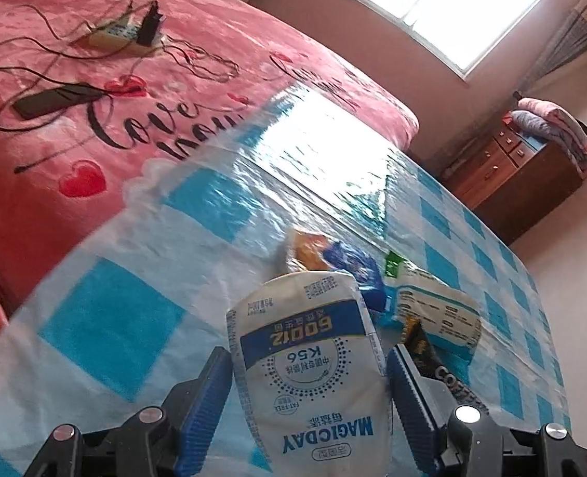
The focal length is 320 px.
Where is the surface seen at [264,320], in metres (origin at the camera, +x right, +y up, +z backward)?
(-0.011, -0.031, -0.116)

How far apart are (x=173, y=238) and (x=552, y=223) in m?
1.747

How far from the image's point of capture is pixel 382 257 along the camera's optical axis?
0.274 meters

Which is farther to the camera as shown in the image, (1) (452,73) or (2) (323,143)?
(1) (452,73)

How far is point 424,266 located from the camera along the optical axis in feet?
1.009

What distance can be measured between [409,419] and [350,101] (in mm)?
971

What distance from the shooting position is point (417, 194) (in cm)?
43.3

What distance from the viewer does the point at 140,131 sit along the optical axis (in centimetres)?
37.2

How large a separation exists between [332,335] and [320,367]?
0.49 inches

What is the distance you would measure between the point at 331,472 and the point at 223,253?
135 mm

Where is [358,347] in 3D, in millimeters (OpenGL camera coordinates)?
(23, -38, -106)

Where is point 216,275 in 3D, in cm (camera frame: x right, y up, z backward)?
(-4.3, -2.0, -17.5)

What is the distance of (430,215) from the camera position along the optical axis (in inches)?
16.03

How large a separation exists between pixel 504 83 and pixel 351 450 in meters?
2.820

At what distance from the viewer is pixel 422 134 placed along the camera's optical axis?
2460 millimetres

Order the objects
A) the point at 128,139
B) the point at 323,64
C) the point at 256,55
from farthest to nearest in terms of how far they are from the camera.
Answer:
the point at 323,64
the point at 256,55
the point at 128,139

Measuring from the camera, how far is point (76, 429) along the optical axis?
0.199 ft

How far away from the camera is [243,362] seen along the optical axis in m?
0.111

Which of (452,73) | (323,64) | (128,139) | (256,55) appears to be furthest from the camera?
(452,73)

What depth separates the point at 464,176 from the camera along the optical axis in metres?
1.993

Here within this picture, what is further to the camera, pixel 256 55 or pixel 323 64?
pixel 323 64

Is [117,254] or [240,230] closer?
[117,254]

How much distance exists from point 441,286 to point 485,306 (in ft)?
0.539
